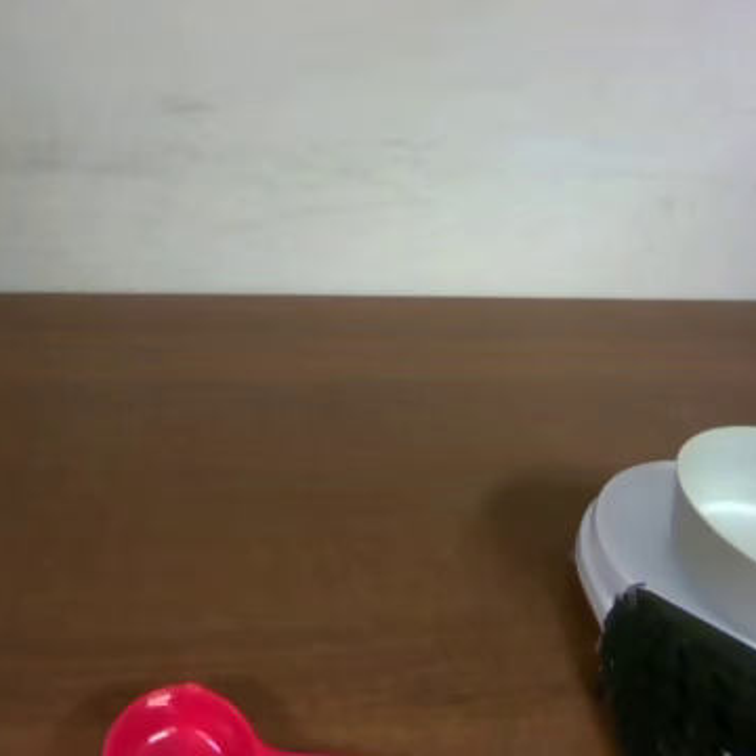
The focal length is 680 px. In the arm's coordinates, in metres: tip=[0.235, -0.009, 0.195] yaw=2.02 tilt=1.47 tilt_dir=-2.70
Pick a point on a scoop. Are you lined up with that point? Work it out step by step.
Scoop: at (181, 723)
Spot straight below the gripper: below the image
Offset right in the image: about -0.039 m
Offset up in the image: about 0.096 m
Image right, in the arm's axes = (cos(yaw), sin(yaw)) = (cos(2.02), sin(2.02)) = (-0.434, 0.901)
Image up, in the arm's axes = (-sin(yaw), cos(yaw)) = (-0.901, -0.434)
Move = offset right * image right + offset up * image up = -0.039 * (-0.434, 0.901) + 0.096 * (-0.901, -0.434) = (-0.070, -0.077) m
New position = tip + move = (0.235, -0.009) + (-0.070, -0.077) = (0.165, -0.086) m
Distance to move = sqrt((-0.070)^2 + (-0.077)^2) = 0.104 m
Lined up (within 0.02 m)? 0.104 >= 0.02, so no
